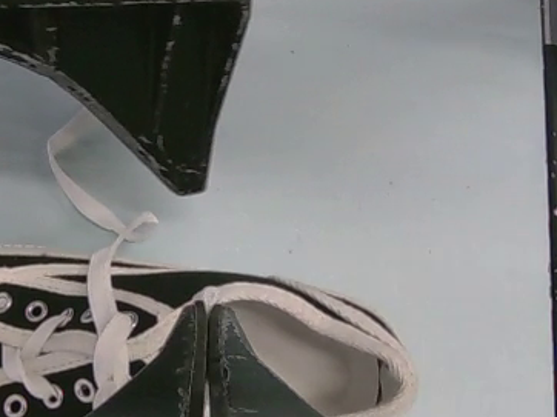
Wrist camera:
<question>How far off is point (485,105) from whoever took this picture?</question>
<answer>345 millimeters</answer>
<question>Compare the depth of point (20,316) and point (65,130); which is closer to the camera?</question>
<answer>Point (20,316)</answer>
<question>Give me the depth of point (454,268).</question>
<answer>313 millimeters</answer>
